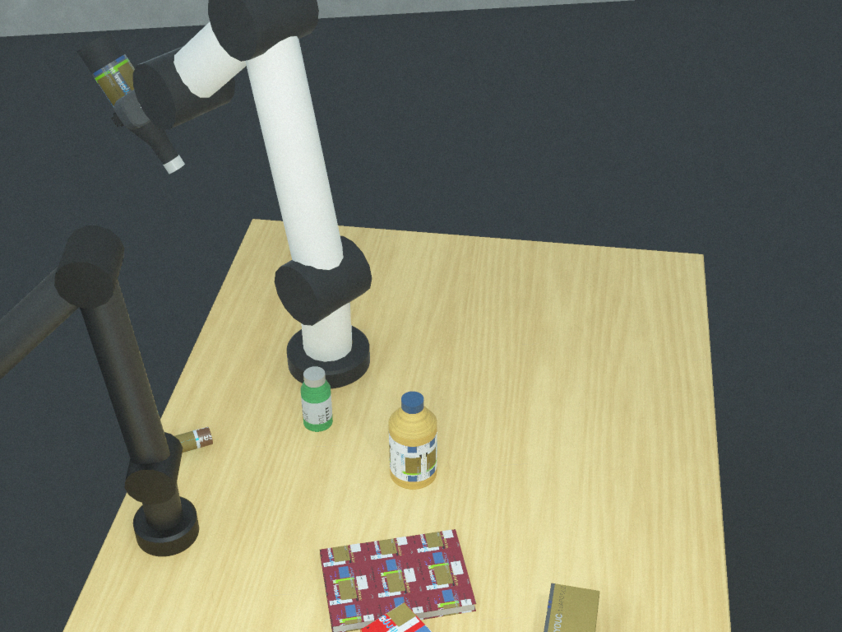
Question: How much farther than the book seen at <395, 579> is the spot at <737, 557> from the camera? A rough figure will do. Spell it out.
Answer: Three feet.

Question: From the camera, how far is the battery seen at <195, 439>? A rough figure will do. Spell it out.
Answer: Five feet.

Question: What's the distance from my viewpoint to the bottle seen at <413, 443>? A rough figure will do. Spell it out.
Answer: Five feet.

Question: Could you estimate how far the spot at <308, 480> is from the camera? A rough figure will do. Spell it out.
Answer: Five feet.

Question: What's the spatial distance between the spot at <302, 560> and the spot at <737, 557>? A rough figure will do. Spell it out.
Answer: Four feet.

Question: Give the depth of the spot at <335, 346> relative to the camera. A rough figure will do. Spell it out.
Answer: Six feet.

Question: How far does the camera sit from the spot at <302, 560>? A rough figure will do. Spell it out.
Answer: Five feet.

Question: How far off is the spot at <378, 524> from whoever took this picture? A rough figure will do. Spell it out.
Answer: Five feet.

